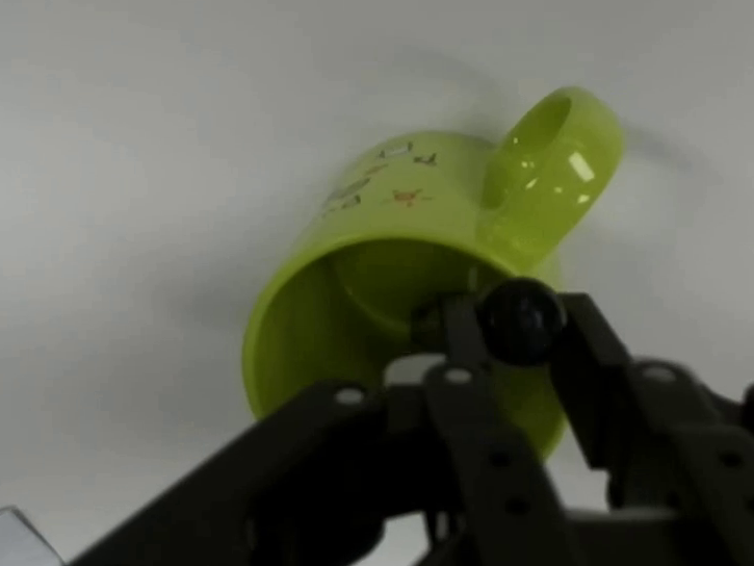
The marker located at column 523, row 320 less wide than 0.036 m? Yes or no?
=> yes
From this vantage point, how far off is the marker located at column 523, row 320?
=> 15.9 cm
